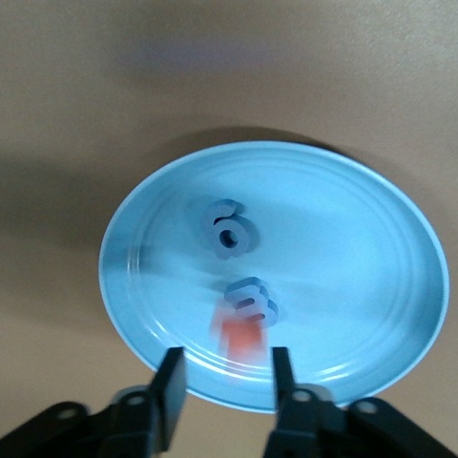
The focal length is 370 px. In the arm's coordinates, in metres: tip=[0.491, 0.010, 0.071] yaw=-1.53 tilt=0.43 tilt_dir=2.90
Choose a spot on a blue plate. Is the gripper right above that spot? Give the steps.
Blue plate: pixel (346, 257)
Where the gripper would land: (247, 271)
Gap right in the image ≈ 0.058 m
Gap up in the image ≈ 0.014 m
Image right, in the arm's axes = (cos(yaw), sin(yaw)) = (cos(-1.53), sin(-1.53)) = (0.041, -0.999)
Image up, in the arm's axes = (-sin(yaw), cos(yaw)) = (0.999, 0.041)
Move = gap right * image right + gap up * image up = 0.058 * (0.041, -0.999) + 0.014 * (0.999, 0.041) = (0.016, -0.057) m
New position = tip + move = (0.491, 0.010) + (0.016, -0.057) = (0.507, -0.047) m
Length of the move = sqrt(0.016^2 + (-0.057)^2) = 0.059 m
Lined up (within 0.02 m)? 0.059 >= 0.02, so no
